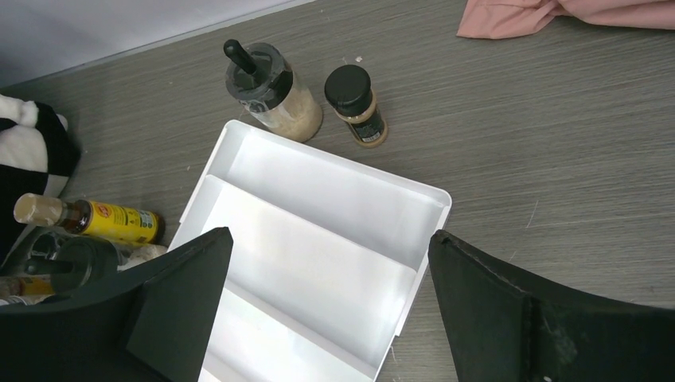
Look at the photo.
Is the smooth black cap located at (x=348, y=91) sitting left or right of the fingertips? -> right
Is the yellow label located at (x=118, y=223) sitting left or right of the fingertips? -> left
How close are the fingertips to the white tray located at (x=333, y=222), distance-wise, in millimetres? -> 228 mm
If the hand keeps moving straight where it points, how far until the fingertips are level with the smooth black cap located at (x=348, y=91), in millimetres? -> 172 mm
